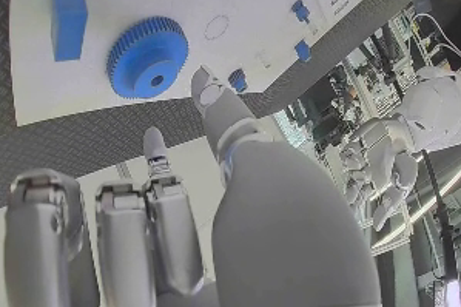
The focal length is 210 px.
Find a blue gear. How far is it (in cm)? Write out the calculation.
Location: (148, 57)
Edges: (115, 91), (179, 26)
Apparent size = sqrt((179 - 115)**2 + (91 - 26)**2) = 91 px
True size ~ 5.8 cm
Depth = focal length * true size / apparent size = 210 * 5.8 / 91 = 13.4 cm
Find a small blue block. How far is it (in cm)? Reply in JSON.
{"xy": [68, 3], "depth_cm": 6.1}
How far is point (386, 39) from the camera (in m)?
0.542
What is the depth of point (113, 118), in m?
0.192
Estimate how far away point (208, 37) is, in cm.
17.0
